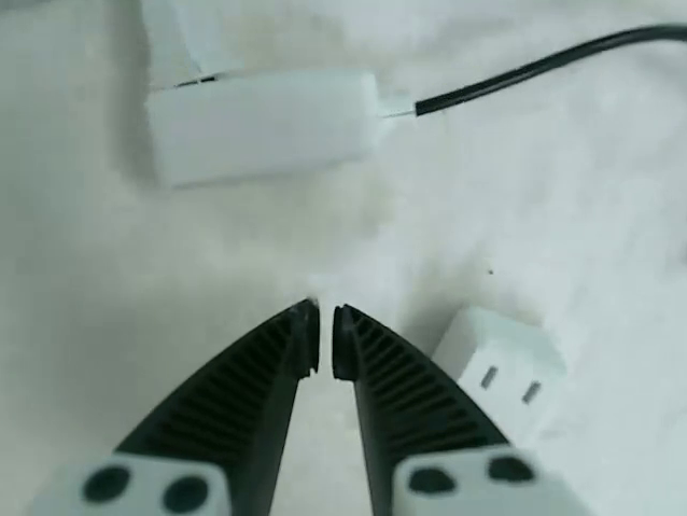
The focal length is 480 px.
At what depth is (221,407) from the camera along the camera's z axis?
0.306 ft

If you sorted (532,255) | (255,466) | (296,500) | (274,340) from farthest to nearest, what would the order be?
(296,500), (532,255), (274,340), (255,466)

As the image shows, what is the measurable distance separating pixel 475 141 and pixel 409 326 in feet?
0.186

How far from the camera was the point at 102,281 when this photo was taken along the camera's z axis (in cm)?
14.7

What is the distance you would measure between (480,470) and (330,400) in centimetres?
8.6

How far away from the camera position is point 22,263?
14.6 cm

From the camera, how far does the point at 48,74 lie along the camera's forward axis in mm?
129

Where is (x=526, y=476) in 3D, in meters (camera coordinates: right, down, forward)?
(0.028, 0.034, 0.074)

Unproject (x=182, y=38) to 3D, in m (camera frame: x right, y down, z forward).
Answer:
(-0.040, -0.055, 0.123)

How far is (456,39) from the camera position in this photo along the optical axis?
120 millimetres

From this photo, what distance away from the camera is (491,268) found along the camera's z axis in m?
0.138

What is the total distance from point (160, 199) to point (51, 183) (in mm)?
31

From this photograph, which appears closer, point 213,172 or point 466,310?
point 213,172

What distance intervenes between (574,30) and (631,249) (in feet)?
0.198

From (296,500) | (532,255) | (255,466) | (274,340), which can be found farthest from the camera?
(296,500)

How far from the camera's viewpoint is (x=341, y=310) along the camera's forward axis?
127mm

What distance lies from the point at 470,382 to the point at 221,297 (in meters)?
0.077

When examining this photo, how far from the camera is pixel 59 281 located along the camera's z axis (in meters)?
0.148

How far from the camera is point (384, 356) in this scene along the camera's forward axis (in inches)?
4.33

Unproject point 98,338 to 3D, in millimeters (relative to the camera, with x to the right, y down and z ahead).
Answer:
(-76, 25, 153)

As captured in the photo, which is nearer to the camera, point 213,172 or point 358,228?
point 213,172
